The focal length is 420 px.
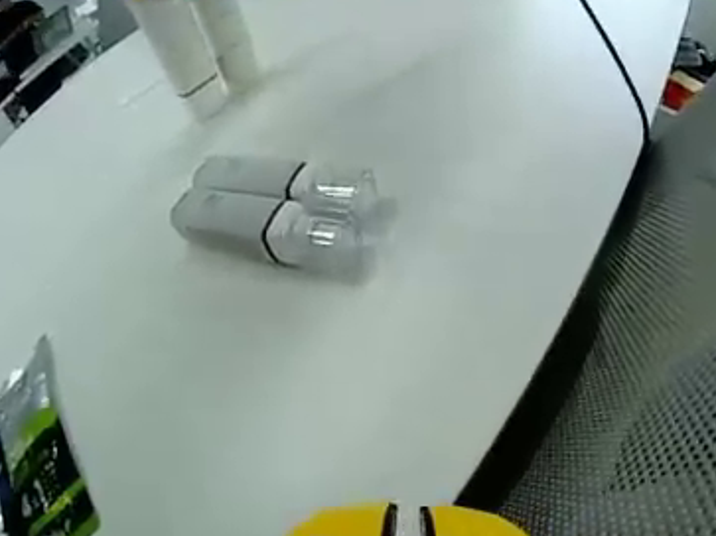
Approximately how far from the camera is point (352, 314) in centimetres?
20.1

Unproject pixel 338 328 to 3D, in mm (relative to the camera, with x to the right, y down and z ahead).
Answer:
(-10, 29, 199)

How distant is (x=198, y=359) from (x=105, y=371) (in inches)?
2.90

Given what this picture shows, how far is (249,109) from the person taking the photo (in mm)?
354

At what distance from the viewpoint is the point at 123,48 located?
774 millimetres

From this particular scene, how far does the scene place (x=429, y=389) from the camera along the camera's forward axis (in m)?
0.17

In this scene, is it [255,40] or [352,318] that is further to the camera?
[255,40]

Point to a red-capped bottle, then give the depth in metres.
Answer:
(231, 26), 0.332 metres

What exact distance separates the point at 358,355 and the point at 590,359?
110 millimetres

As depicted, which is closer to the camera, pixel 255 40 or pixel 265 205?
pixel 265 205

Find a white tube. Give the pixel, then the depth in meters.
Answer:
(174,38), 0.296 meters

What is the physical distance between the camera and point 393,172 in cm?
25.7

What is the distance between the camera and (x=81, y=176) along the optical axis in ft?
1.26

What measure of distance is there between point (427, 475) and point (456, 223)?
13.2 cm

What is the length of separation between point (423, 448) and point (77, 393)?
0.21m

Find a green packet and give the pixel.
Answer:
[36,471]

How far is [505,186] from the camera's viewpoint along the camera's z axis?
0.761 feet

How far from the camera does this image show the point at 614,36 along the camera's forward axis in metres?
0.35

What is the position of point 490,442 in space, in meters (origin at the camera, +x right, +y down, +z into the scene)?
(0.052, 0.070, 0.151)

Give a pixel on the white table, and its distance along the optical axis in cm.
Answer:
(425, 101), 30.2 cm
